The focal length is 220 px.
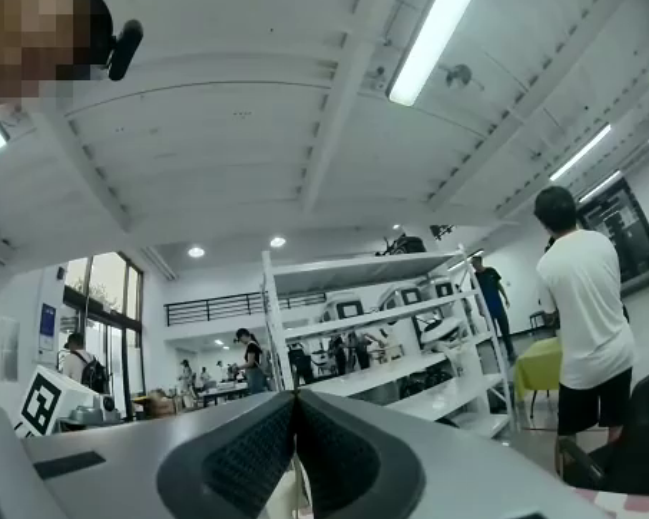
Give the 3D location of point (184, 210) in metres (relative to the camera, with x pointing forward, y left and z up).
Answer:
(1.988, 1.445, 0.554)

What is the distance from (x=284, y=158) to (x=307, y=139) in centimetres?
26.6

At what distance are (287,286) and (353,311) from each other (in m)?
0.563

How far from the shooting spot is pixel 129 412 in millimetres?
3143

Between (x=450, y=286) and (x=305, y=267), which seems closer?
(x=305, y=267)

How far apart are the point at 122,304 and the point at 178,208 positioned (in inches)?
185.42

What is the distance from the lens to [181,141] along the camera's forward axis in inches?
54.06

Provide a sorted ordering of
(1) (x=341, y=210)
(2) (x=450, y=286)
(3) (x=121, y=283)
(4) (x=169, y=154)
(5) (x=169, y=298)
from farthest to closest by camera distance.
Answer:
(5) (x=169, y=298), (3) (x=121, y=283), (1) (x=341, y=210), (2) (x=450, y=286), (4) (x=169, y=154)

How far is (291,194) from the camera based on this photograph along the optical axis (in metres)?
2.326

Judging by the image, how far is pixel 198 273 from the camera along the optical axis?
6700 millimetres

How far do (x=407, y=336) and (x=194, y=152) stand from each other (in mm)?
4631

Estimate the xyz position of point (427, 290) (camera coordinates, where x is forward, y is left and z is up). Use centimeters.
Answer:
(202.6, -100.6, -28.1)

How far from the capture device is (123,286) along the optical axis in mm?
4450

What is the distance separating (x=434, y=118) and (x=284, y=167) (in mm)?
1491

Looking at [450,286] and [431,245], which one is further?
[431,245]

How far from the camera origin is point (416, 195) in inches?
115.53

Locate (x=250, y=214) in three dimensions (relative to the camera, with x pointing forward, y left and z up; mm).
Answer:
(2209, 778, 491)

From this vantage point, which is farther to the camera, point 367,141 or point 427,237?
point 427,237

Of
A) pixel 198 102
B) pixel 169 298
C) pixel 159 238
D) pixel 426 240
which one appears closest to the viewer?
pixel 198 102

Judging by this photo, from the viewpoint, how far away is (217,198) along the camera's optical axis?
202.5 centimetres

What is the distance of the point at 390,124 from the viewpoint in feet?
5.948

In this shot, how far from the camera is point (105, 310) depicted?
3.363m

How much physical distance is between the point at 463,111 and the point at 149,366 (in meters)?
8.256
